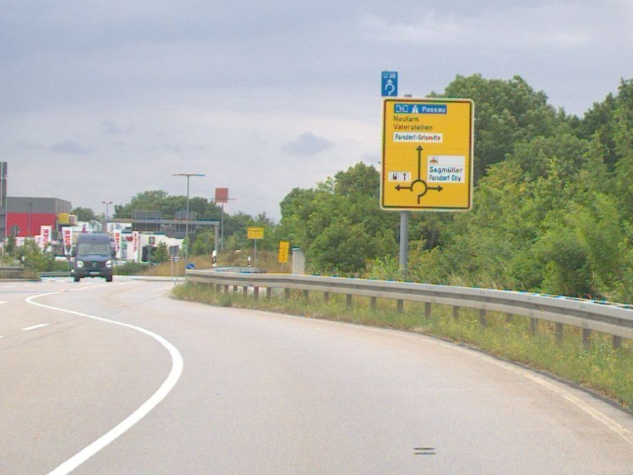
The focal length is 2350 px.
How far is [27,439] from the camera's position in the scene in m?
17.5

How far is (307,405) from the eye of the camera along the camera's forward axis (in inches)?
811

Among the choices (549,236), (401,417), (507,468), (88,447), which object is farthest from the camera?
(549,236)

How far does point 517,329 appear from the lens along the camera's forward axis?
106ft

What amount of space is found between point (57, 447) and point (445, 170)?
42246 millimetres

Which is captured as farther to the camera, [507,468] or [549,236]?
[549,236]

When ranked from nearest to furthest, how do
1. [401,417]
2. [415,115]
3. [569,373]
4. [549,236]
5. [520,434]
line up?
[520,434], [401,417], [569,373], [549,236], [415,115]

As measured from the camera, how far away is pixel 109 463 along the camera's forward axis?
1556 centimetres

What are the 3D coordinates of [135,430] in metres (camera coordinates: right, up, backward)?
(-1.38, -1.46, -18.02)

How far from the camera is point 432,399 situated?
70.6 ft

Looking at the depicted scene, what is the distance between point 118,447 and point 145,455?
62cm

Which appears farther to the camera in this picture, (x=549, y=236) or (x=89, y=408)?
(x=549, y=236)

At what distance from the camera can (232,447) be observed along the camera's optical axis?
16767 mm

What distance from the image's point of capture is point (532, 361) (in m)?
28.0

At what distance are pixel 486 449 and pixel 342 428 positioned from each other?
1.88m

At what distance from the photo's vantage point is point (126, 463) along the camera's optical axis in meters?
15.6

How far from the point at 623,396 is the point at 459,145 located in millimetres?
37287

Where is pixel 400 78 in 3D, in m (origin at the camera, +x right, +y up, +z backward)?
(2.18, 4.11, -61.10)

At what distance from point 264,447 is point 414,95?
139ft

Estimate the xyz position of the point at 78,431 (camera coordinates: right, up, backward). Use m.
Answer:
(-1.82, -1.47, -18.12)

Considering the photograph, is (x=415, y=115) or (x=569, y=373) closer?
(x=569, y=373)

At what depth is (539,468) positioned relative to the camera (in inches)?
593

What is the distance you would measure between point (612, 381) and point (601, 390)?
0.28 metres
